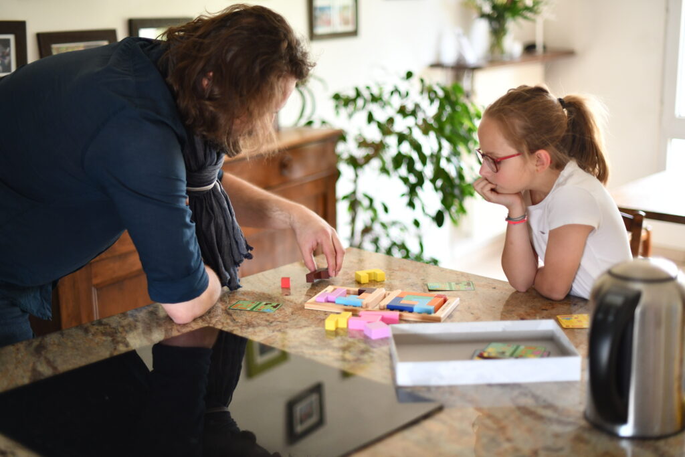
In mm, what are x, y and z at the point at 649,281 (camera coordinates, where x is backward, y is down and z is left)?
(-957, 72, -421)

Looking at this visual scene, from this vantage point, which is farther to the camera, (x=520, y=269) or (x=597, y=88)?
(x=597, y=88)

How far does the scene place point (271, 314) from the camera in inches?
58.6

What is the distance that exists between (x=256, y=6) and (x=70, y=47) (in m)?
1.48

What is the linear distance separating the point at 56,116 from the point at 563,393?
104cm

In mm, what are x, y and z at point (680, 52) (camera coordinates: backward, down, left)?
(-4578, -1154, -2218)

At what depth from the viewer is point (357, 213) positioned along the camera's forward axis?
3.79 m

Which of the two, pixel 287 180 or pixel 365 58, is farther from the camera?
pixel 365 58

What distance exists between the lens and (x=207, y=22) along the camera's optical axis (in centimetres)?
139

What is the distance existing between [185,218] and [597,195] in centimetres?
96

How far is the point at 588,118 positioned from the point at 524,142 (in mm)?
179

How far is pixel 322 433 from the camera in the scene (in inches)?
40.8

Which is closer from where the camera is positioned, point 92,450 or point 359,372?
point 92,450

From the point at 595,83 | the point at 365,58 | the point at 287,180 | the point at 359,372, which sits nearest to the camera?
the point at 359,372

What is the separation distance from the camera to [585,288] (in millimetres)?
1582

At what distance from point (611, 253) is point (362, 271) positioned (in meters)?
0.58

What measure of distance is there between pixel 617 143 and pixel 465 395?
434cm

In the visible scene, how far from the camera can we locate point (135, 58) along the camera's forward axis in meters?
1.36

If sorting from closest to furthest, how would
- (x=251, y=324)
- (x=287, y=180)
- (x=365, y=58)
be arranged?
(x=251, y=324)
(x=287, y=180)
(x=365, y=58)

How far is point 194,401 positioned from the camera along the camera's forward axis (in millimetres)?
1151

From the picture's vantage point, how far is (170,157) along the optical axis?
4.20 feet

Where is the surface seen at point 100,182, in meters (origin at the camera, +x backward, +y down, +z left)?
(-1.30, -0.09, 0.45)

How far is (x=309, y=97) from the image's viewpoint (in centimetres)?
362
